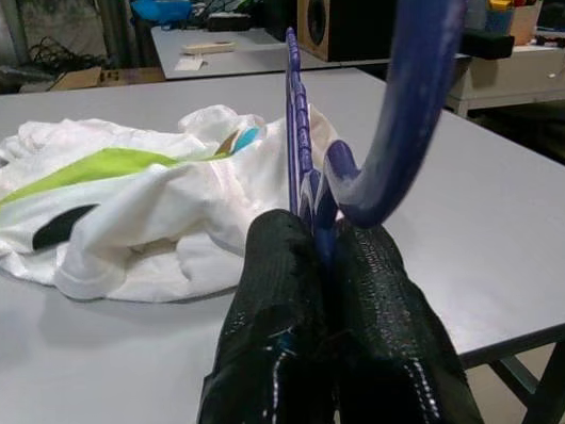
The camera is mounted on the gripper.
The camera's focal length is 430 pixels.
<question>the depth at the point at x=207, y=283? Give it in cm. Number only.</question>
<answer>28.5</answer>
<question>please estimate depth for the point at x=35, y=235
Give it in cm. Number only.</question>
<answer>31.4</answer>
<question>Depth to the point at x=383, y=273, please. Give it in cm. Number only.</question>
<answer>6.7</answer>
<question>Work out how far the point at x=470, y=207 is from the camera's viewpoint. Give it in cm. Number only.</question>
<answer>40.3</answer>
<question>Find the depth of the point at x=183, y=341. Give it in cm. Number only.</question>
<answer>26.1</answer>
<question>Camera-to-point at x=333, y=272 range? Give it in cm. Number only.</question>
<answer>7.4</answer>
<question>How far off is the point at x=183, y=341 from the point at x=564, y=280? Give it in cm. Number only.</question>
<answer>27.3</answer>
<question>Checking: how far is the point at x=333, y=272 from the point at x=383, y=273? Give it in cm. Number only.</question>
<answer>1.0</answer>
